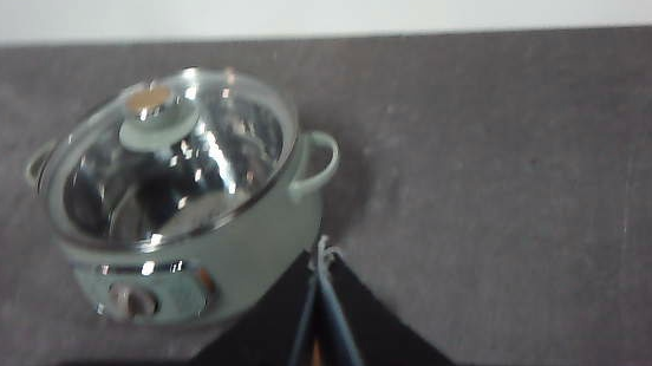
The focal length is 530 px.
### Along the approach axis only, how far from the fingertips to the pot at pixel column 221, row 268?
It's 24.7 centimeters.

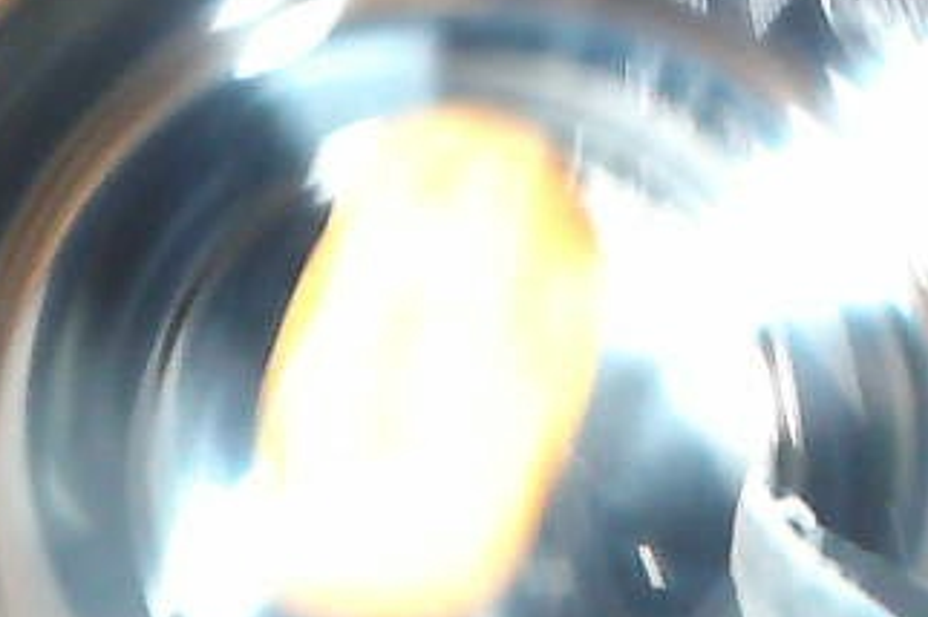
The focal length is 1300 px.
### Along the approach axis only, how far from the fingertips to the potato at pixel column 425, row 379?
It's 9.7 centimeters.

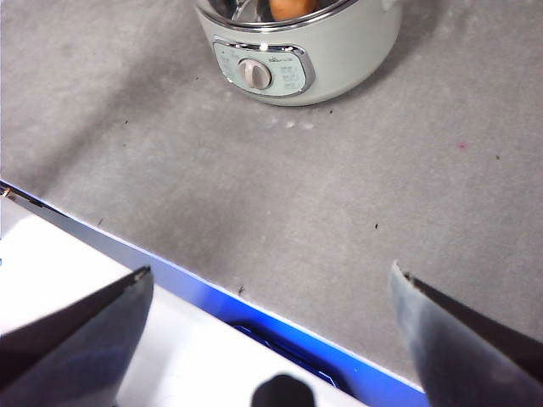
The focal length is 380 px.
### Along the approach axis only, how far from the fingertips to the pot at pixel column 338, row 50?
It's 31.7 centimeters.

